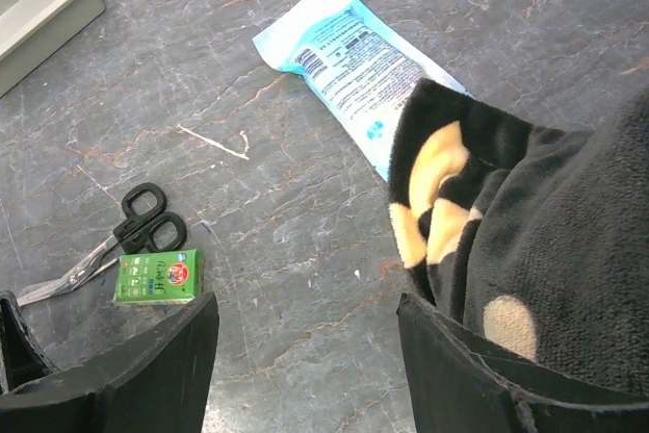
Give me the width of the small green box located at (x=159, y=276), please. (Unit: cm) 3.4 centimetres
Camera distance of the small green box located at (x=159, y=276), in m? 0.304 metres
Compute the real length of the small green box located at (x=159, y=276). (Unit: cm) 5.8 centimetres
